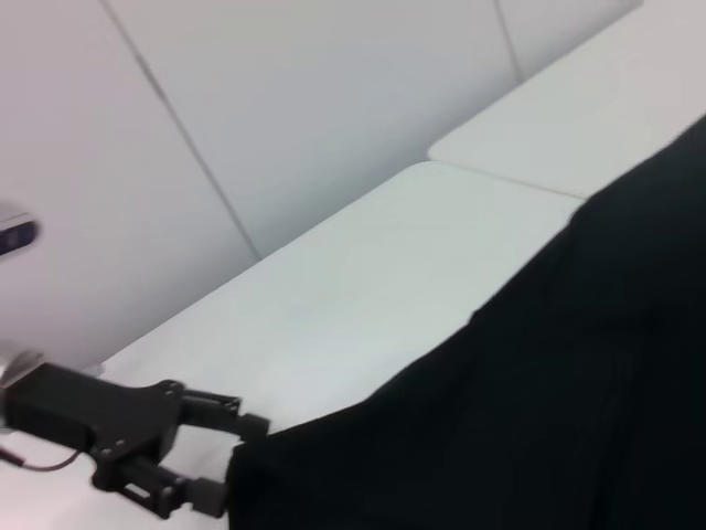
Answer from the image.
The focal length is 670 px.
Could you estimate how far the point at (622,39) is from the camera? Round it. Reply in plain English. The point at (622,39) lies at roughly 31 in from the camera.
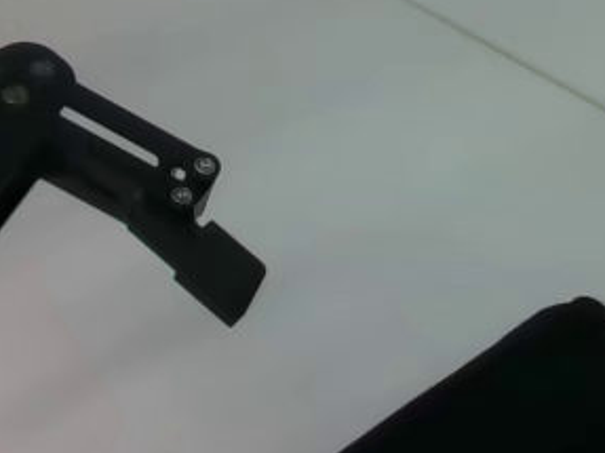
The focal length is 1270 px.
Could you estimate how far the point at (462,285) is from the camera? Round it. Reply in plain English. The point at (462,285) lies at roughly 18 in from the camera.
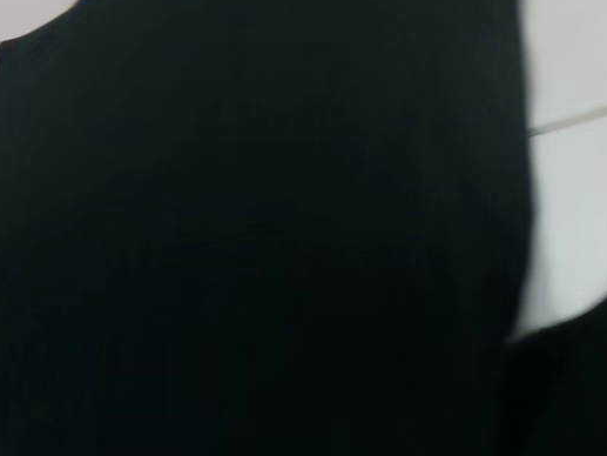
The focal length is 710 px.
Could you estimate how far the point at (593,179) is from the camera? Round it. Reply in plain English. The point at (593,179) lies at roughly 12 in from the camera.
